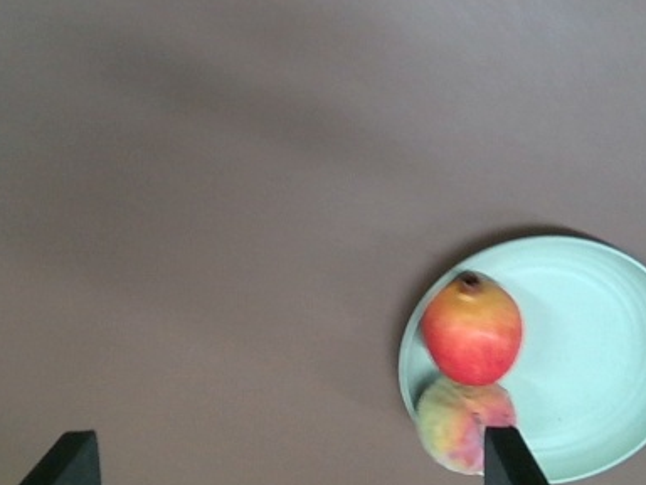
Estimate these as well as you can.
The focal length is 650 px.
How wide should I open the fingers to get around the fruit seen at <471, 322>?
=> approximately 7.4 centimetres
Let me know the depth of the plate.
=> approximately 53.3 centimetres
